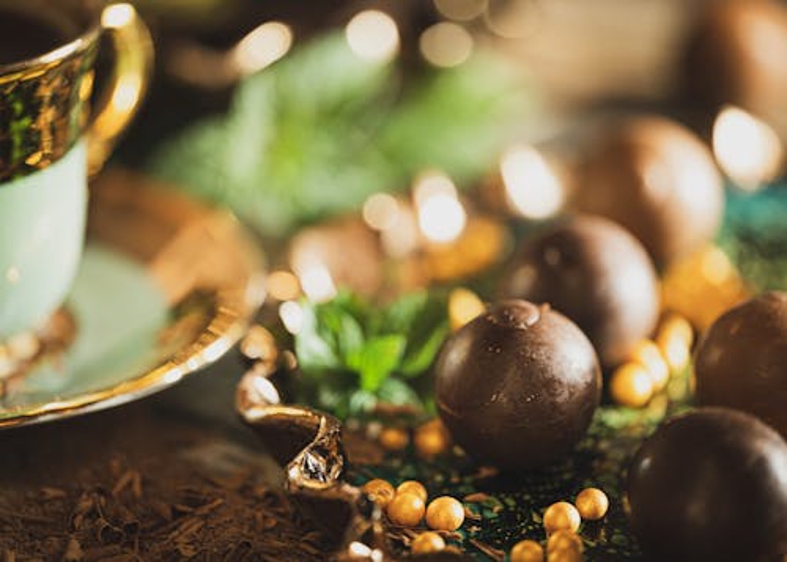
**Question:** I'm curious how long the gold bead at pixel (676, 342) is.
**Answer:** I'd guess 10mm.

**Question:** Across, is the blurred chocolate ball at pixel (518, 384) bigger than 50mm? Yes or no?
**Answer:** No

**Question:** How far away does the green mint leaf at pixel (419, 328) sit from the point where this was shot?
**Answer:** Roughly 328mm from the viewpoint.

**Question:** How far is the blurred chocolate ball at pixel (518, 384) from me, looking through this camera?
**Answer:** Looks like 292mm.

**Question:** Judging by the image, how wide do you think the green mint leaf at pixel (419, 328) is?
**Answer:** It's about 11mm across.

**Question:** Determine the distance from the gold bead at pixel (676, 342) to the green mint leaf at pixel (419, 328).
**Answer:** About 50mm apart.

